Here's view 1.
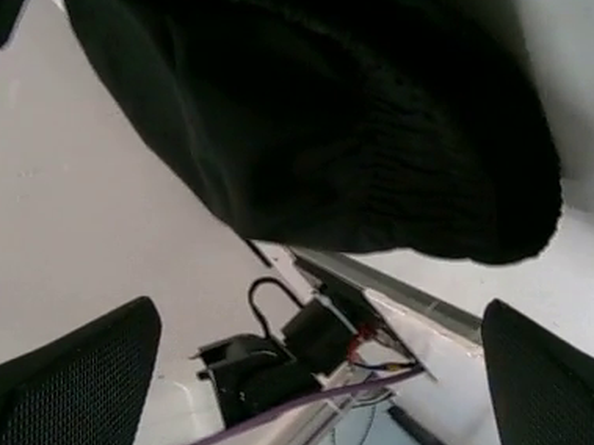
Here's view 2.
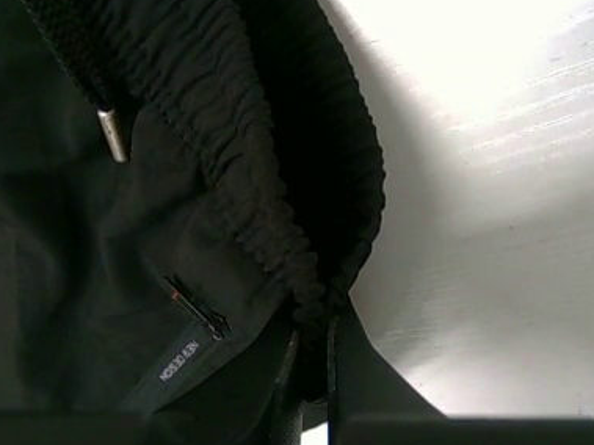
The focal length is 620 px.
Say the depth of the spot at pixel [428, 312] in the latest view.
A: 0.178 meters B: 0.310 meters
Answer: A: 0.178 meters
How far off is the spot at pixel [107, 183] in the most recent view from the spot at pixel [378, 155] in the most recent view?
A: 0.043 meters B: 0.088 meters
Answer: B: 0.088 meters
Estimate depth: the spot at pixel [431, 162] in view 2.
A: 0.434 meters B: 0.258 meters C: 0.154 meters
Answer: C: 0.154 meters
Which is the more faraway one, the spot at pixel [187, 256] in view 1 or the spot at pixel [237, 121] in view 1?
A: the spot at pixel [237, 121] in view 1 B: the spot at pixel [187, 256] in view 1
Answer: B: the spot at pixel [187, 256] in view 1
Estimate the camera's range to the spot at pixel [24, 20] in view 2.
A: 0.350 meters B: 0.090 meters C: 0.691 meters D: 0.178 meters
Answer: D: 0.178 meters
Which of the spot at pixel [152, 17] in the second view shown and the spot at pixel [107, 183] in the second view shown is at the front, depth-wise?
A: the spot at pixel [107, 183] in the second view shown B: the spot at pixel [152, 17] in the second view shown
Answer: B: the spot at pixel [152, 17] in the second view shown
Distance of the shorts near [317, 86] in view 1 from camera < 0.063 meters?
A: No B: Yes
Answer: A: No
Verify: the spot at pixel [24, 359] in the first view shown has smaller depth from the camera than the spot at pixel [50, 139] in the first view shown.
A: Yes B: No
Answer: A: Yes
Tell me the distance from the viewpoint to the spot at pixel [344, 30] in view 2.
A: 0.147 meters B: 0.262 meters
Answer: A: 0.147 meters
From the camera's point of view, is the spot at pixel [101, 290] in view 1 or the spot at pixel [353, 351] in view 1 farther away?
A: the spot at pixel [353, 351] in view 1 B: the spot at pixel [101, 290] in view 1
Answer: B: the spot at pixel [101, 290] in view 1
